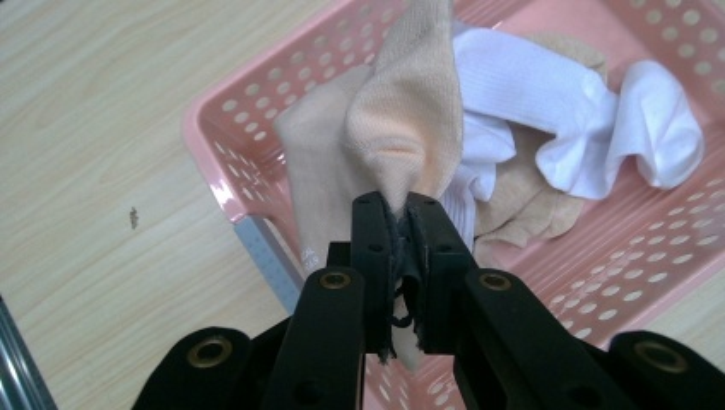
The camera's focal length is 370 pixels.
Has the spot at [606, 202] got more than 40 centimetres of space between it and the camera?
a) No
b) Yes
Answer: a) No
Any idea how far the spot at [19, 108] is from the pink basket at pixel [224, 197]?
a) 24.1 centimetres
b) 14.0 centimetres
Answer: a) 24.1 centimetres
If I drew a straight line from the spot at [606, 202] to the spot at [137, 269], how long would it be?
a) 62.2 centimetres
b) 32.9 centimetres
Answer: b) 32.9 centimetres
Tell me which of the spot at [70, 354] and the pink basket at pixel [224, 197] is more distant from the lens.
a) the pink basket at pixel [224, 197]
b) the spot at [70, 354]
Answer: b) the spot at [70, 354]
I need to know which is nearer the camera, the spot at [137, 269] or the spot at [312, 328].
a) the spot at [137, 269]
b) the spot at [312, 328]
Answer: b) the spot at [312, 328]
